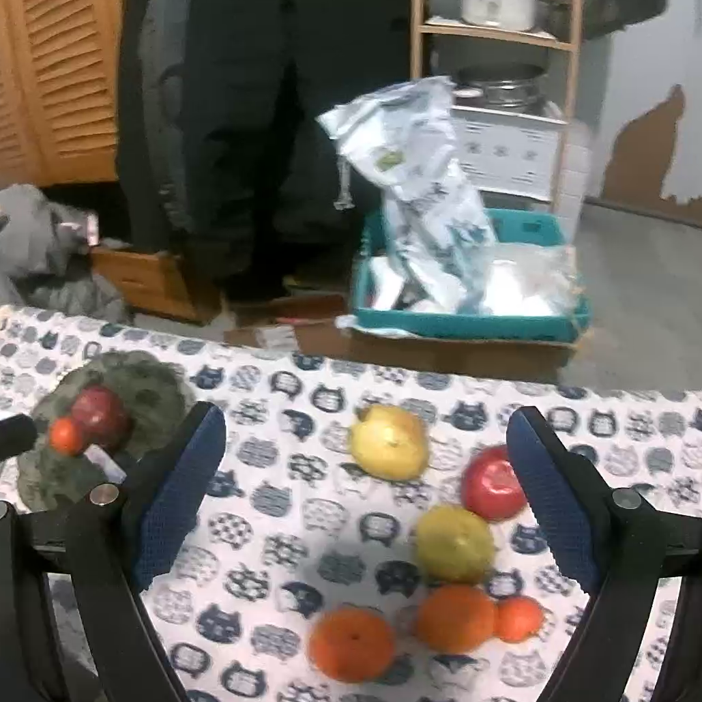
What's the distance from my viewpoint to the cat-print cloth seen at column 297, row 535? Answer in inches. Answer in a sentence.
The distance from the camera to the cat-print cloth seen at column 297, row 535 is 13.4 inches.
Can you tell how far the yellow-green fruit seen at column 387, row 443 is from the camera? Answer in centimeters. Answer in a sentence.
Relative to the camera, the yellow-green fruit seen at column 387, row 443 sits at a depth of 35.6 centimeters.
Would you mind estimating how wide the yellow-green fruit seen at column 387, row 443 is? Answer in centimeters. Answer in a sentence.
To fit around the yellow-green fruit seen at column 387, row 443, the fingers should spread 7.1 centimeters.
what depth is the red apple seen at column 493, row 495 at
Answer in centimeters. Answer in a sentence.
Measured from the camera, the red apple seen at column 493, row 495 is 32.5 centimeters away.
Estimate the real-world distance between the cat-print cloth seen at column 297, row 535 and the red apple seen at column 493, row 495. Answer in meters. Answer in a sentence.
The estimated distance from the red apple seen at column 493, row 495 to the cat-print cloth seen at column 297, row 535 is 0.180 meters.
